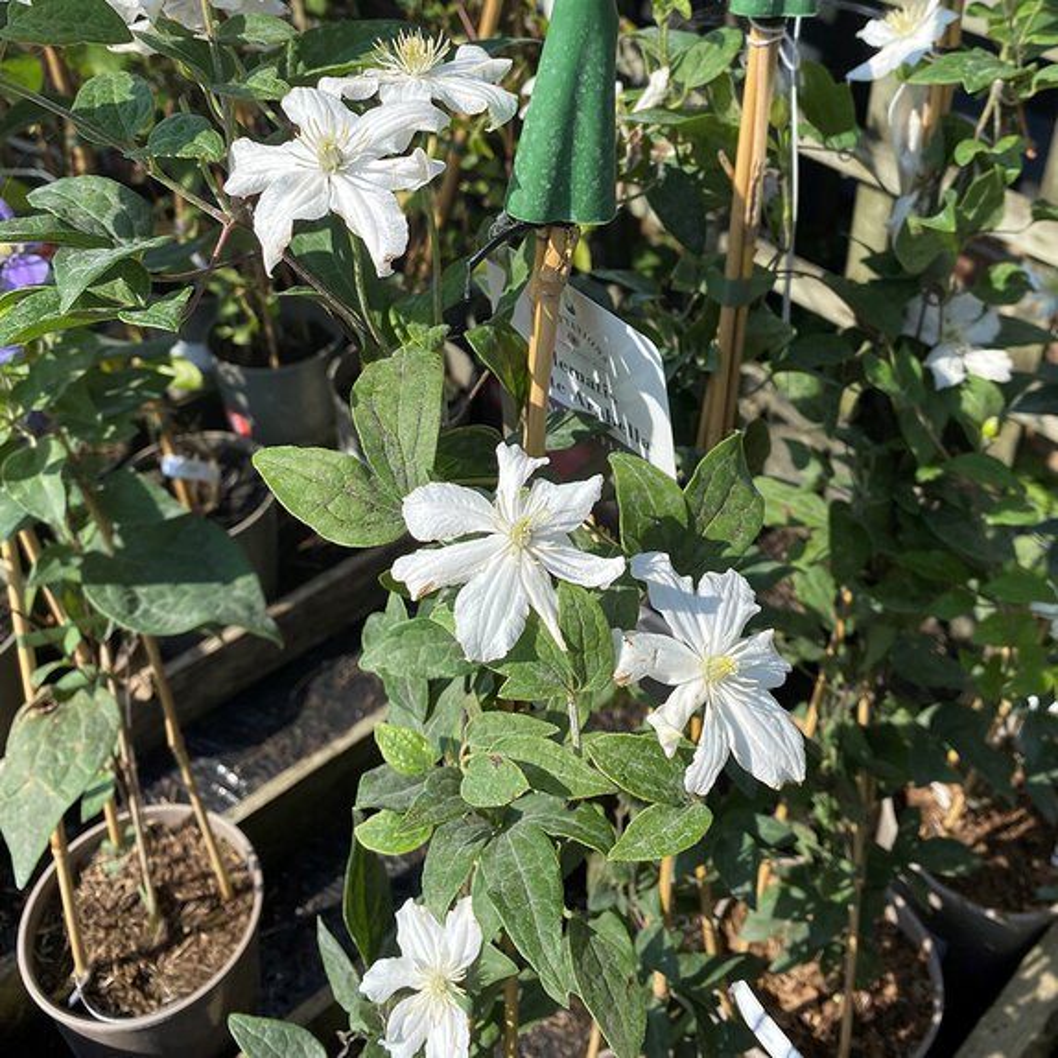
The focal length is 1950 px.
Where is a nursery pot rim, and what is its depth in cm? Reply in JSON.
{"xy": [76, 861], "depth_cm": 130.7}
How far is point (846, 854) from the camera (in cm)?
121.3
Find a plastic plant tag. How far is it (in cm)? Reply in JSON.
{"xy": [605, 373], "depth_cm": 92.9}
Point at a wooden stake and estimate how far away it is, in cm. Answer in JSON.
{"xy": [743, 231], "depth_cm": 97.0}
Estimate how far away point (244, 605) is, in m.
1.198
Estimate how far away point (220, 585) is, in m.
1.206
